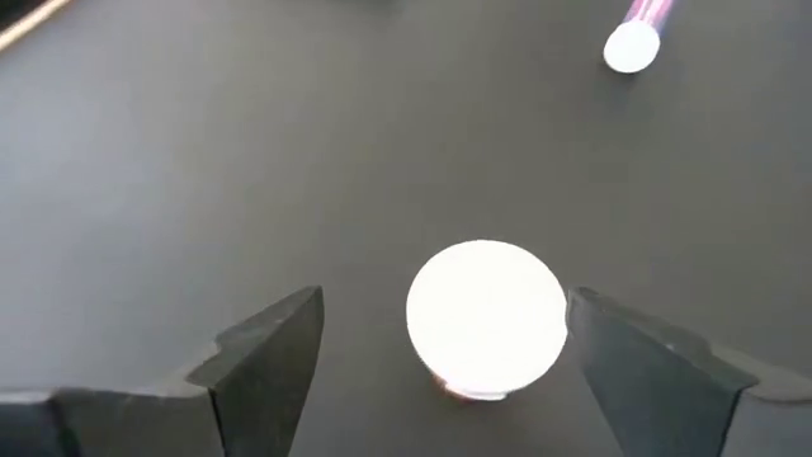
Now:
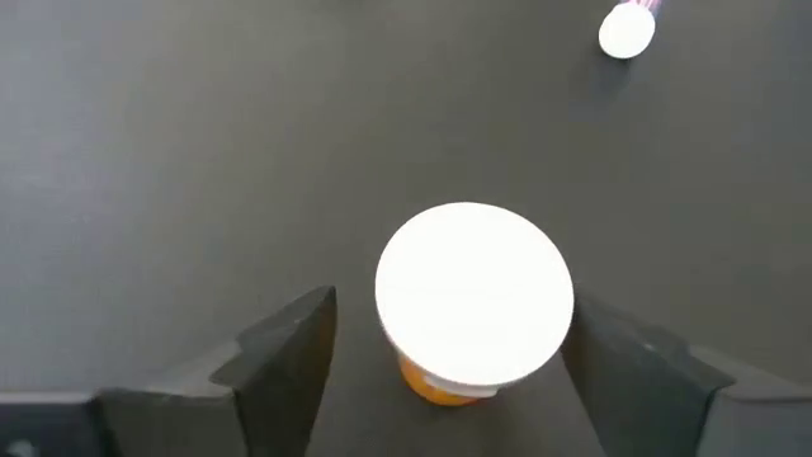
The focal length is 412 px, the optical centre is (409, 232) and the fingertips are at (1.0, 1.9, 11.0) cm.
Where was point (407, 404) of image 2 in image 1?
[432, 405]
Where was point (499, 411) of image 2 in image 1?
[512, 412]
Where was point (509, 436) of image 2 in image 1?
[521, 433]
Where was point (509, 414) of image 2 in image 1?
[522, 415]
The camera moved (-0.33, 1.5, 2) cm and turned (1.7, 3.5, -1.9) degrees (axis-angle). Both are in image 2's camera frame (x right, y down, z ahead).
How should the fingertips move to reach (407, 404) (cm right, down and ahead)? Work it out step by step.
Match in image 1: (432, 405)
Lens distortion: small
With the camera's turn undone = (432, 405) rotated by (-1.7, -3.5, 1.9) degrees = (401, 420)
Shift in y = 420 - 404 = 16 px
Pixels from centre = 420 - 232 = 188 px
Depth = (focal length * move down - pixels from centre * move ahead) / shift = (412 * 1.5 - 188 * 2) / 16 = (618 - 376) / 16 = 242 / 16 = 15.1 cm
Right of the camera = (x - centre x) * depth / focal length = (407 - 409) * 15.1 / 412 = -0.1 cm
Down from the camera = (y - centre y) * depth / focal length = (404 - 232) * 15.1 / 412 = 6.3 cm
From the fingertips = (right, down, depth) - fingertips = (-0.1, 6.3, 15.1) - (1.0, 1.9, 11.0) = (-1.1, 4.4, 4.1) cm
If I closed now, would that point be between the fingertips? no
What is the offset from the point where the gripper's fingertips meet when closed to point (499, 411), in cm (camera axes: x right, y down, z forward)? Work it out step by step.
Match in image 1: (512, 412)
Lens distortion: small
With the camera's turn undone = (512, 412) rotated by (-1.7, -3.5, 1.9) degrees = (481, 427)
Shift in x = 481 - 499 = -18 px
Pixels from centre = 481 - 409 = 72 px
Depth = (focal length * move right - pixels from centre * move ahead) / shift = (412 * (-0.33) - 72 * 2) / (-18) = (-135.96 - 144) / (-18) = -279.96 / (-18) = 15.6 cm
Right of the camera = (x - centre x) * depth / focal length = (499 - 409) * 15.6 / 412 = 3.4 cm
Down from the camera = (y - centre y) * depth / focal length = (411 - 232) * 15.6 / 412 = 6.8 cm
From the fingertips = (right, down, depth) - fingertips = (3.4, 6.8, 15.6) - (1.0, 1.9, 11.0) = (2.4, 4.9, 4.6) cm
If I closed now, would that point be between the fingertips? no
